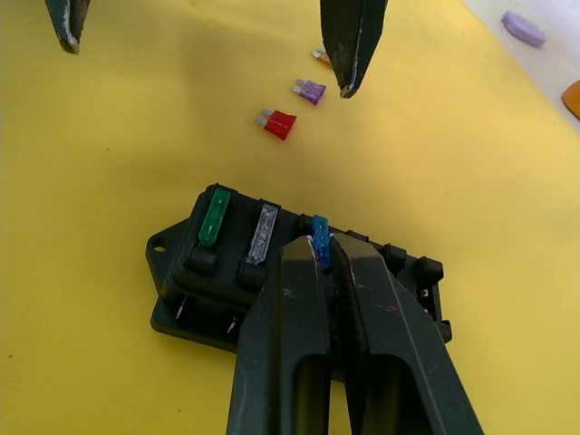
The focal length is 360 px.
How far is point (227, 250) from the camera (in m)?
0.12
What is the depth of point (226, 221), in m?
0.12
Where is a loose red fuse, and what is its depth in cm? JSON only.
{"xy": [278, 123], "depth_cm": 19.1}
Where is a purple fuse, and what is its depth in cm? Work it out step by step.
Position in the image: (310, 90)
Opposite edges: (295, 83), (322, 96)
Size in pixels = sqrt((322 - 295)^2 + (96 - 83)^2) = 30 px
Real size: about 1.9 cm
Depth = focal length * real size / size in pixels = 360 * 1.9 / 30 = 22.8 cm
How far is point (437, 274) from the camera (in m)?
0.14
